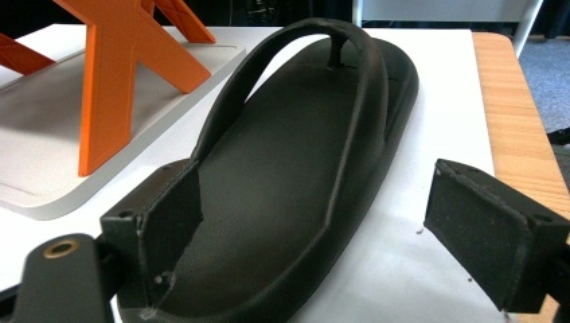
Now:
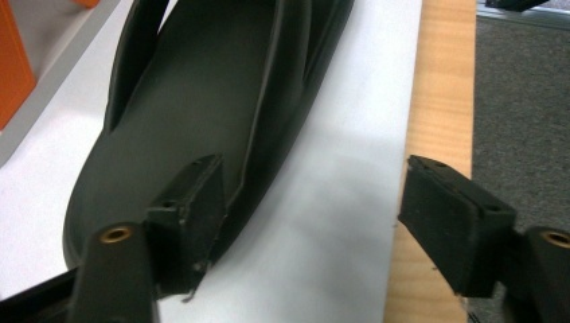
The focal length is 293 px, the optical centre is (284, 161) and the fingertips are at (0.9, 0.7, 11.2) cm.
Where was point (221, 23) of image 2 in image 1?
[299, 100]
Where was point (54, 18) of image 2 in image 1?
[154, 100]
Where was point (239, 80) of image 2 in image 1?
[317, 141]
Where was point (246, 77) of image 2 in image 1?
[323, 140]
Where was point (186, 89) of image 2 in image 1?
[265, 146]
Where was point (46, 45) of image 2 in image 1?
[144, 117]
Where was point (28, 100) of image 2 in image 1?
[121, 152]
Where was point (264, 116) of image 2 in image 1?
[350, 158]
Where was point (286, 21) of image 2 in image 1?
[371, 82]
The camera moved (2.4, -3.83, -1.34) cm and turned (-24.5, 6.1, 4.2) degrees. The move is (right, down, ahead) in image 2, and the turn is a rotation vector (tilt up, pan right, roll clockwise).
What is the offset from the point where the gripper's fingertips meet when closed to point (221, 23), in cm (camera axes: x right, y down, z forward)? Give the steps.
Same point in image 1: (299, 100)
Lens distortion: small
Corrected for the turn = (299, 100) rotated by (24.5, -6.1, -4.2) degrees = (256, -54)
Shift in y = -54 - 23 = -77 px
Pixels from centre = -54 - 161 = -215 px
Depth = (focal length × move down - pixels from centre × move ahead) / shift = (293 × (-3.83) - (-215) × (-1.34)) / (-77) = (-1122.19 - 288.1) / (-77) = -1410.29 / (-77) = 18.3 cm
Right of the camera = (x - centre x) × depth / focal length = (221 - 284) × 18.3 / 293 = -3.9 cm
Down from the camera = (y - centre y) × depth / focal length = (23 - 161) × 18.3 / 293 = -8.6 cm
From the fingertips = (right, down, depth) - fingertips = (-3.9, -8.6, 18.3) - (0.9, 0.7, 11.2) = (-4.8, -9.3, 7.1) cm
Between the fingers? no
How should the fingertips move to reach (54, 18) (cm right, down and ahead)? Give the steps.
Same point in image 1: (154, 100)
Lens distortion: small
Corrected for the turn = (154, 100) rotated by (24.5, -6.1, -4.2) degrees = (70, -49)
Shift in y = -49 - 18 = -67 px
Pixels from centre = -49 - 161 = -210 px
Depth = (focal length × move down - pixels from centre × move ahead) / shift = (293 × (-3.83) - (-210) × (-1.34)) / (-67) = (-1122.19 - 281.4) / (-67) = -1403.59 / (-67) = 20.9 cm
Right of the camera ≈ -16.6 cm
Down from the camera ≈ -10.3 cm
From the fingertips = (right, down, depth) - fingertips = (-16.6, -10.3, 20.9) - (0.9, 0.7, 11.2) = (-17.5, -11.0, 9.7) cm
Between the fingers? no
